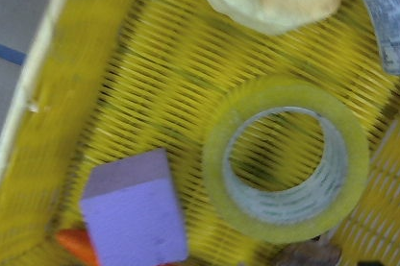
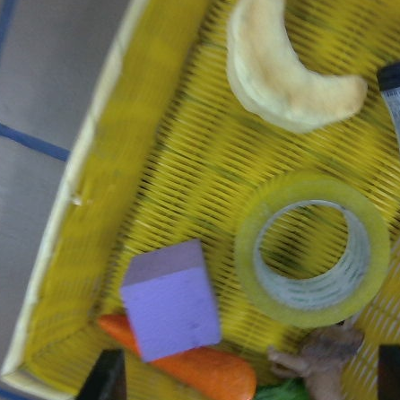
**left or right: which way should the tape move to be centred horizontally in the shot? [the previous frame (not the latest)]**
left

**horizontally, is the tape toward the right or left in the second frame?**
right

